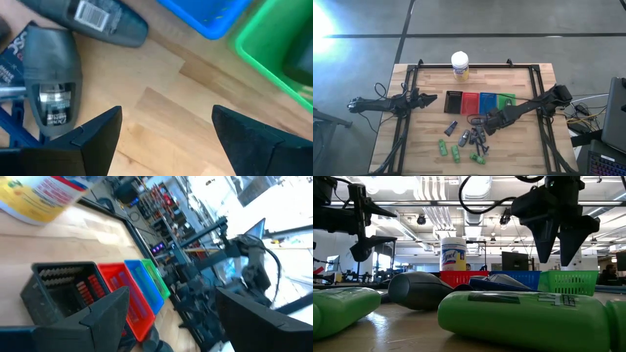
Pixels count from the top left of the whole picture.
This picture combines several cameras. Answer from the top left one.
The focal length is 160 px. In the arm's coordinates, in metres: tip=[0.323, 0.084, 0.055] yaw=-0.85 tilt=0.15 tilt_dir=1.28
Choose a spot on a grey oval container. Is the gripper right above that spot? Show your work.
Grey oval container: pixel (51, 83)
Going straight down, the gripper lands at: (171, 91)
Offset right in the picture ≈ -0.101 m
Offset up in the picture ≈ 0.017 m
Picture right, in the arm's axes = (cos(yaw), sin(yaw)) = (cos(-0.85), sin(-0.85)) = (0.660, -0.751)
Picture up, in the arm's axes = (-sin(yaw), cos(yaw)) = (0.751, 0.660)
Move = offset right · picture right + offset up · picture up = -0.101 · (0.660, -0.751) + 0.017 · (0.751, 0.660) = (-0.054, 0.087) m
Goal = tip + move = (0.323, 0.084) + (-0.054, 0.087) = (0.269, 0.171) m
Distance to move = √((-0.054)² + 0.087²) = 0.102 m
Lined up (within 0.02 m)? 0.102 ≥ 0.02, so no
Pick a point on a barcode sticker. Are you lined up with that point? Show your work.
Barcode sticker: pixel (95, 19)
Going straight down, the gripper lands at: (171, 91)
Offset right in the picture ≈ -0.063 m
Offset up in the picture ≈ 0.068 m
Picture right, in the arm's axes = (cos(yaw), sin(yaw)) = (cos(-0.85), sin(-0.85)) = (0.660, -0.751)
Picture up, in the arm's axes = (-sin(yaw), cos(yaw)) = (0.751, 0.660)
Move = offset right · picture right + offset up · picture up = -0.063 · (0.660, -0.751) + 0.068 · (0.751, 0.660) = (0.009, 0.092) m
Goal = tip + move = (0.323, 0.084) + (0.009, 0.092) = (0.332, 0.176) m
Distance to move = √(0.009² + 0.092²) = 0.092 m
Lined up (within 0.02 m)? 0.092 ≥ 0.02, so no
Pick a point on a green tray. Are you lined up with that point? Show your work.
Green tray: pixel (266, 46)
Going straight down, the gripper lands at: (171, 91)
Offset right in the picture ≈ 0.095 m
Offset up in the picture ≈ 0.047 m
Picture right, in the arm's axes = (cos(yaw), sin(yaw)) = (cos(-0.85), sin(-0.85)) = (0.660, -0.751)
Picture up, in the arm's axes = (-sin(yaw), cos(yaw)) = (0.751, 0.660)
Move = offset right · picture right + offset up · picture up = 0.095 · (0.660, -0.751) + 0.047 · (0.751, 0.660) = (0.098, -0.040) m
Goal = tip + move = (0.323, 0.084) + (0.098, -0.040) = (0.421, 0.044) m
Distance to move = √(0.098² + (-0.040)²) = 0.106 m
Lined up (within 0.02 m)? 0.106 ≥ 0.02, so no
